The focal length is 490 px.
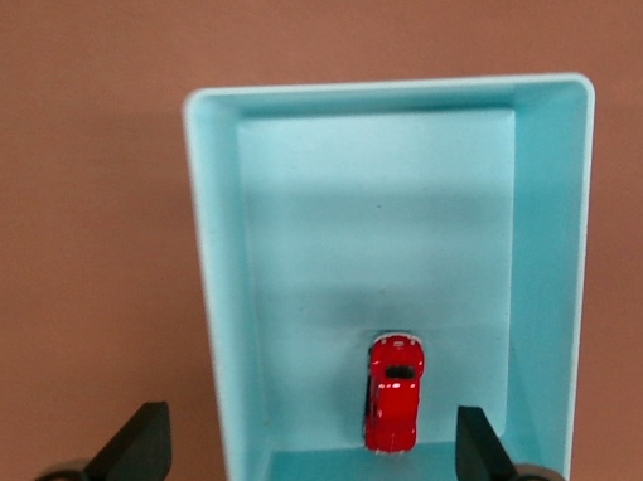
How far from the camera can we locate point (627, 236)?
1.309 feet

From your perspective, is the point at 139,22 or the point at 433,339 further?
the point at 433,339

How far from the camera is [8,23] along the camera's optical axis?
374mm

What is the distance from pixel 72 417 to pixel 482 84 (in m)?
0.43

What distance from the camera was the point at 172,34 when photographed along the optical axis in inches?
14.69

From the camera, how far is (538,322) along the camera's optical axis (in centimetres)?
36.3

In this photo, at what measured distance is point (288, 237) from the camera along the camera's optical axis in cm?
40.5

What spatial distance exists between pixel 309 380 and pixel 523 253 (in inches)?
8.35

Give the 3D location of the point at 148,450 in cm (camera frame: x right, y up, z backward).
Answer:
(-4.8, -5.8, -13.7)

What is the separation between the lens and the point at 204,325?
1.376 feet

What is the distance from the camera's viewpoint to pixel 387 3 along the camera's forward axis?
0.37 metres

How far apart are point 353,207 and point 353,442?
21.6cm

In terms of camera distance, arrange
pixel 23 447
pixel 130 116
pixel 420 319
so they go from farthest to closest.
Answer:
pixel 23 447 → pixel 420 319 → pixel 130 116

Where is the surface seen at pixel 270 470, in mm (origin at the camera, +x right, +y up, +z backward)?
(-44, -200, -425)

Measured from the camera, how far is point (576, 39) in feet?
1.21

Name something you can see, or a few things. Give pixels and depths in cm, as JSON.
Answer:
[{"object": "blue box", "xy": [214, 265], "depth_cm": 32.3}, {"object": "red beetle toy", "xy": [393, 392], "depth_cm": 39.2}]

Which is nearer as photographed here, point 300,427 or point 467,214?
point 467,214
